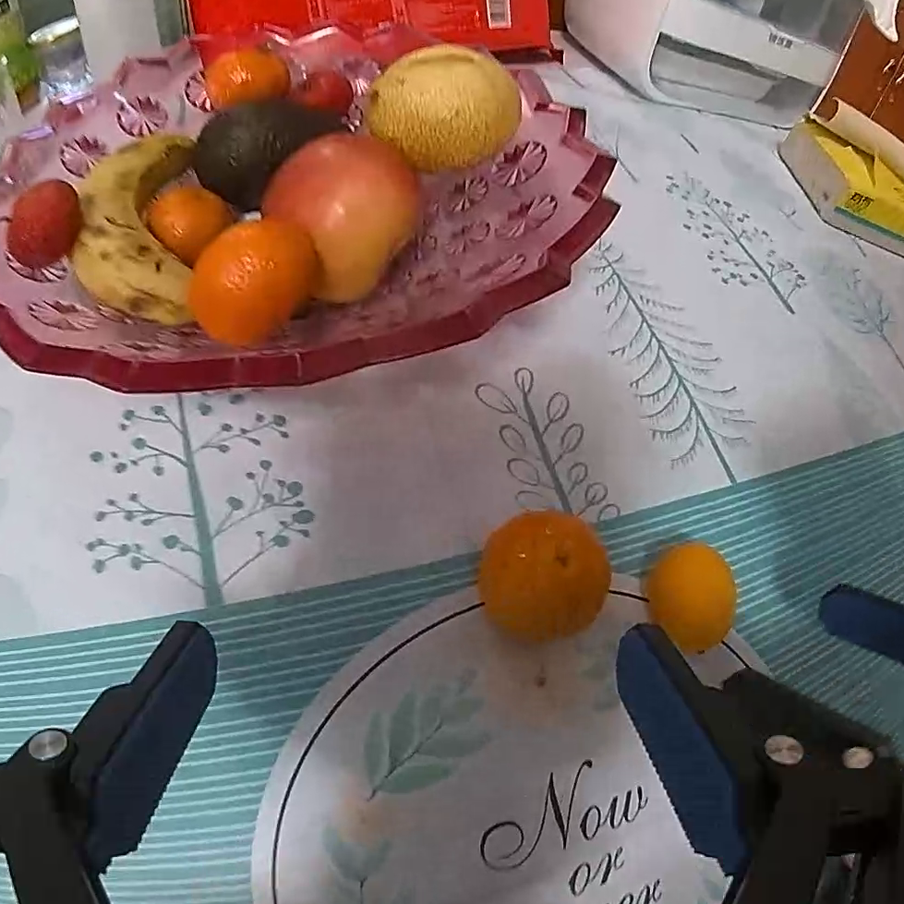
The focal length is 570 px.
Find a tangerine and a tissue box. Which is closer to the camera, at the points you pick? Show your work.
Tangerine: pixel (543, 567), depth ≈ 15.6 cm
Tissue box: pixel (856, 191), depth ≈ 28.9 cm
Depths: 15.6 < 28.9
Answer: tangerine
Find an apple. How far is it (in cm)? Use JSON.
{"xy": [348, 187], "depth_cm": 18.4}
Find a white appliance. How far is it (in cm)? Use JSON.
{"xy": [738, 50], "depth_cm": 30.1}
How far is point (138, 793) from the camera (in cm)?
7.4
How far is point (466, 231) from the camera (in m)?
0.229
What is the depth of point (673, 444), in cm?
21.9
